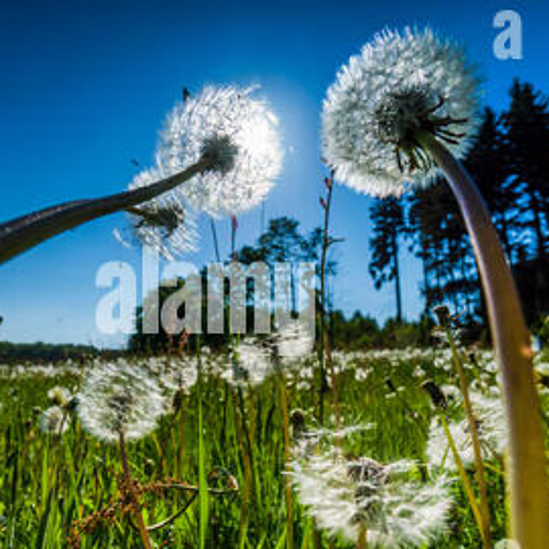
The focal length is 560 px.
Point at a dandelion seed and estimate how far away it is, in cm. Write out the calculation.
Location: (397, 110)
Endpoints: (342, 181), (452, 43)
Size in the image = √((452 - 342)² + (181 - 43)²) = 176 px
Actual size ≈ 4.3 cm
Distance from the camera = focal length · actual size / size in the image = 560 · 4.3 / 176 = 13.7 cm
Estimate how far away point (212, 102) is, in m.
0.17
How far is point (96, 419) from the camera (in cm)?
17.2
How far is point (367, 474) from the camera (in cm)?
11.8
